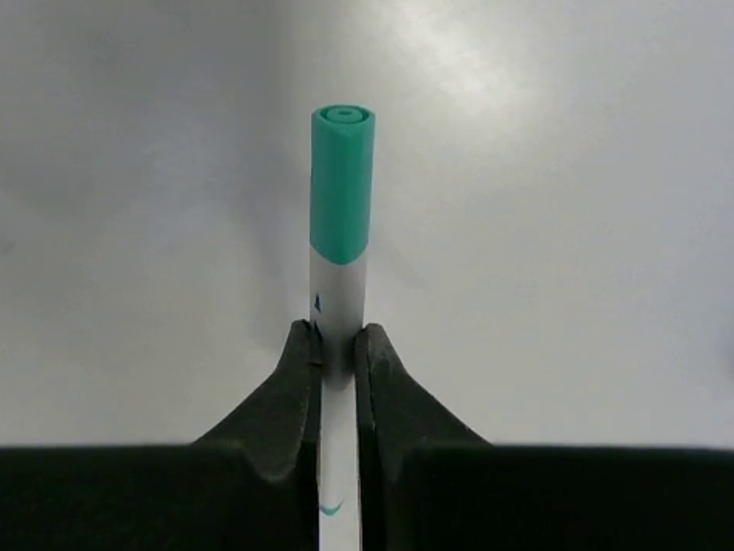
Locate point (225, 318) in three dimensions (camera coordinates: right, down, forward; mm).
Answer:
(-47, 14, 202)

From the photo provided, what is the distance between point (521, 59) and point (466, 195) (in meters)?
0.04

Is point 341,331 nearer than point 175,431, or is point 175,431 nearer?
point 341,331

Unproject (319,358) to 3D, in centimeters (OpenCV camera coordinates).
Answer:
(-1.0, 1.8, 13.4)

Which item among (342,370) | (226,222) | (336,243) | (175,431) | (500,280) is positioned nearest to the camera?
(336,243)

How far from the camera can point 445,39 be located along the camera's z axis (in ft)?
0.52

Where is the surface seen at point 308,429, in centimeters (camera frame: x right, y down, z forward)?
(-0.9, 2.4, 9.6)

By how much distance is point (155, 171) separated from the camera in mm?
169

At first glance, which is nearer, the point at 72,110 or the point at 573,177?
the point at 72,110

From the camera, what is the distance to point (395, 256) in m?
0.20

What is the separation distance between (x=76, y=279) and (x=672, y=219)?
0.19 metres

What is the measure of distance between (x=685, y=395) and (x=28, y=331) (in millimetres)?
248

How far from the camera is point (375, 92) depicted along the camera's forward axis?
163mm

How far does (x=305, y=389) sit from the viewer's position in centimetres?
10.2

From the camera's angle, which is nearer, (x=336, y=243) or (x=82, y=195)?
(x=336, y=243)

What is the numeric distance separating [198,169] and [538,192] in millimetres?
102

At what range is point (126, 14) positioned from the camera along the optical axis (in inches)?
5.69

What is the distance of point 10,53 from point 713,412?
283 mm

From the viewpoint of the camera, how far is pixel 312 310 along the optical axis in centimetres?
14.4

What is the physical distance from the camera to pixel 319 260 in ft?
0.43

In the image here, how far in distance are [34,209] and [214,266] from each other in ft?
0.18

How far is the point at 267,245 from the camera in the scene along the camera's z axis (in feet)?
0.61

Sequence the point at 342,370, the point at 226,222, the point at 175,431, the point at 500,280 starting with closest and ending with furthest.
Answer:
the point at 342,370
the point at 226,222
the point at 500,280
the point at 175,431
